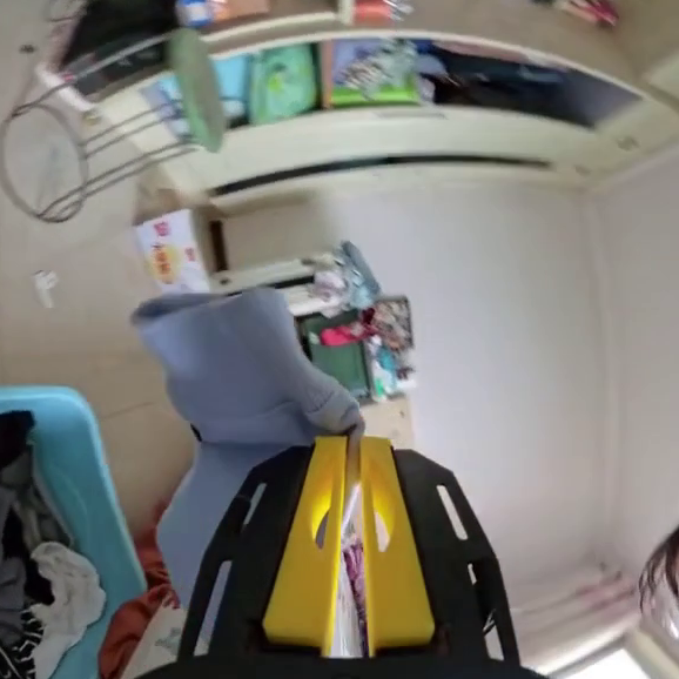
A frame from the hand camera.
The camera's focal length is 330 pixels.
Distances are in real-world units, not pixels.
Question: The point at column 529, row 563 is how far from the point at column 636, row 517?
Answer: ~0.96m

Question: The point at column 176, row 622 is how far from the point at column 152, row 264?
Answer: ~1.26m

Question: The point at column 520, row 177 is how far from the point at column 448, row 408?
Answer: ~1.66m

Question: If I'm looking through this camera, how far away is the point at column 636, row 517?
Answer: ~1.60m

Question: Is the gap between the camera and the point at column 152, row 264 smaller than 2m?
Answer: yes

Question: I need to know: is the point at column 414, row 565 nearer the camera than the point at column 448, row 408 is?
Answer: yes

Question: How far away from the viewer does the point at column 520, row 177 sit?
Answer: ~1.96m

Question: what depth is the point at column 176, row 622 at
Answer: ~0.34m

